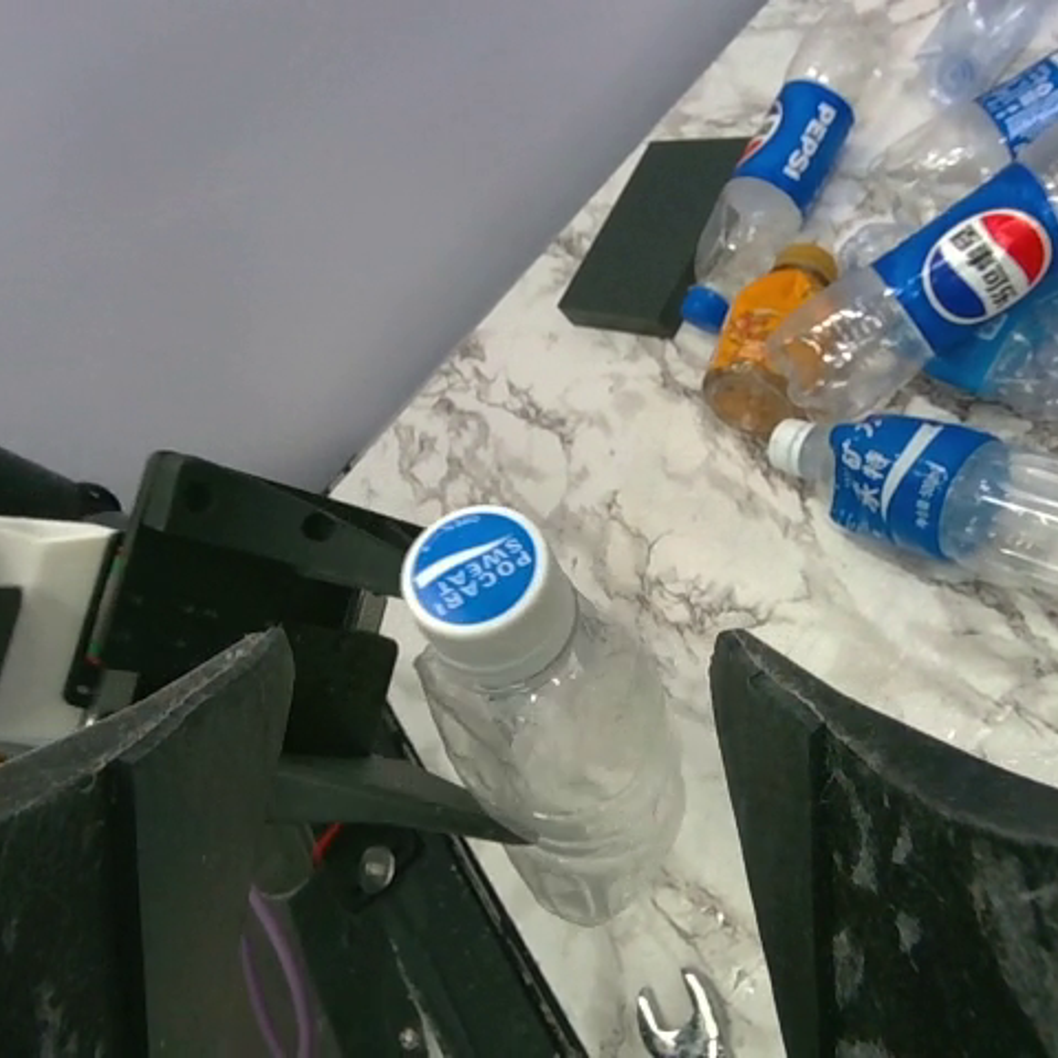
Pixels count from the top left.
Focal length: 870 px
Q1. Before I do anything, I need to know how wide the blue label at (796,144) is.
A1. 2.1 in

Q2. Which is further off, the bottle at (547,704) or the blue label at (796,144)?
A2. the blue label

